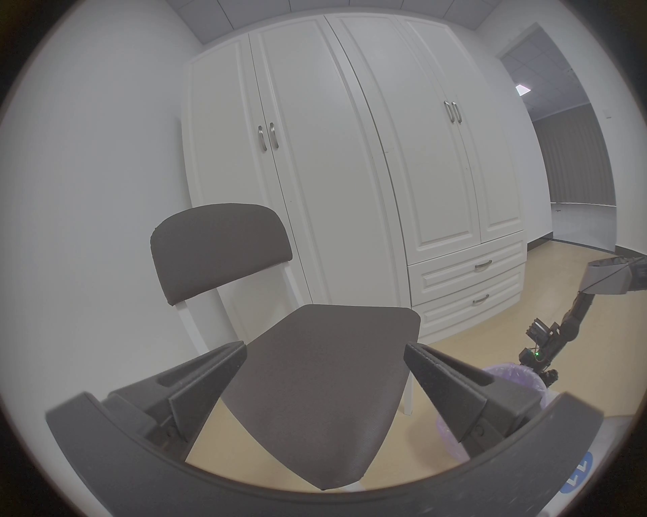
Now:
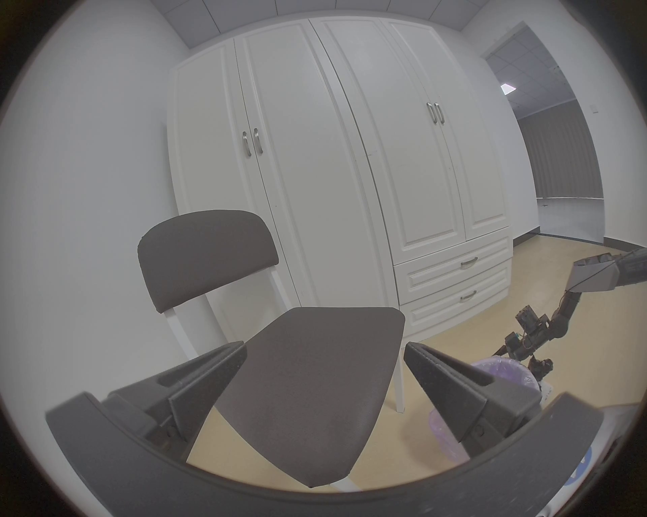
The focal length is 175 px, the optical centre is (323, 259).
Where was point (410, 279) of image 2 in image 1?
[424, 280]
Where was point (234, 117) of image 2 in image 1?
[249, 112]
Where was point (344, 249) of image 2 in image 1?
[358, 247]
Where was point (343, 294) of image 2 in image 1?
[355, 292]
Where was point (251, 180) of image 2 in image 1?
[266, 175]
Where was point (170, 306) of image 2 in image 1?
[182, 299]
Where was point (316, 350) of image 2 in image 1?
[330, 349]
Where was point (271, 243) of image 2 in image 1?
[285, 238]
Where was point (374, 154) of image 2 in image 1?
[391, 152]
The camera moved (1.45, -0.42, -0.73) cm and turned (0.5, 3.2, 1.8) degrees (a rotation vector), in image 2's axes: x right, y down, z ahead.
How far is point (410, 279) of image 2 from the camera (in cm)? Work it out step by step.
In image 1: (424, 280)
Lens distortion: too large to triangulate
Estimated depth ≈ 68.5 cm
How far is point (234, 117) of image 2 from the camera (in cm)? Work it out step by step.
In image 1: (249, 112)
Lens distortion: too large to triangulate
Estimated depth ≈ 53.2 cm
